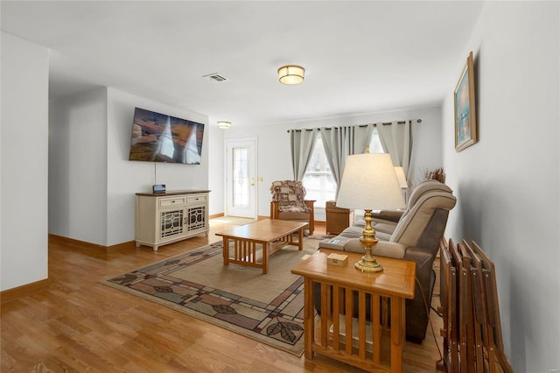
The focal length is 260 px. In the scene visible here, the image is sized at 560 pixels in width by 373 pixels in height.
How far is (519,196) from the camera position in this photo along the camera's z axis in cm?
130

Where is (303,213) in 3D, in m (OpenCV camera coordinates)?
(0.41, 0.47, 4.56)

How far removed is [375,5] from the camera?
1916mm

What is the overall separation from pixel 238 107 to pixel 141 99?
5.21 ft

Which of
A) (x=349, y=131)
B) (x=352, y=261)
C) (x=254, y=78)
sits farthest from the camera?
(x=349, y=131)

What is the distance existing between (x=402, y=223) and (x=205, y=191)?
3534 mm

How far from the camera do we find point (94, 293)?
2.43 metres

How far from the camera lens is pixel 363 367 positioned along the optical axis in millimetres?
1398

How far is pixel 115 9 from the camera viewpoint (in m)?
1.95

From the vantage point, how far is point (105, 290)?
251cm

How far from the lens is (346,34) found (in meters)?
2.29

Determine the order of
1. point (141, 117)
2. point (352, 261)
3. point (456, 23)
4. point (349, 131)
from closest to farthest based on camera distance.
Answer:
1. point (352, 261)
2. point (456, 23)
3. point (141, 117)
4. point (349, 131)

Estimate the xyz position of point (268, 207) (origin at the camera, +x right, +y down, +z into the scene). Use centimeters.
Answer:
(-29, 51, 635)

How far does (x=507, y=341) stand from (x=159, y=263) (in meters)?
3.37

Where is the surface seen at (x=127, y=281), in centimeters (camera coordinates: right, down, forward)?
(-160, 100, 270)

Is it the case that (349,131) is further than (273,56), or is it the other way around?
(349,131)

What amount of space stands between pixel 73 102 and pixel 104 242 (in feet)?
7.53

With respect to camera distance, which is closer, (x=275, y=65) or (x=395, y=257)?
(x=395, y=257)

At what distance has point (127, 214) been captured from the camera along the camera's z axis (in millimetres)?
3977

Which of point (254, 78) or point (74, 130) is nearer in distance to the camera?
point (254, 78)

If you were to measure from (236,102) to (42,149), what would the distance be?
2711mm

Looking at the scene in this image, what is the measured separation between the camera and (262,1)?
186 cm

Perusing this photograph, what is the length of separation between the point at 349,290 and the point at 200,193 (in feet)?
12.0
